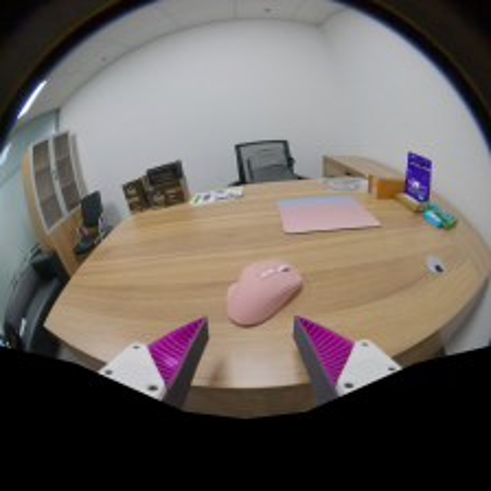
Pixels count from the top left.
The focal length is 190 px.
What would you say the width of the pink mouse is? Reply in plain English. Around 7.6 cm across.
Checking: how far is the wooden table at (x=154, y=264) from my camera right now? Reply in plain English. It's 39.1 cm away.
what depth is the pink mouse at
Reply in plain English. 24.4 cm or so.
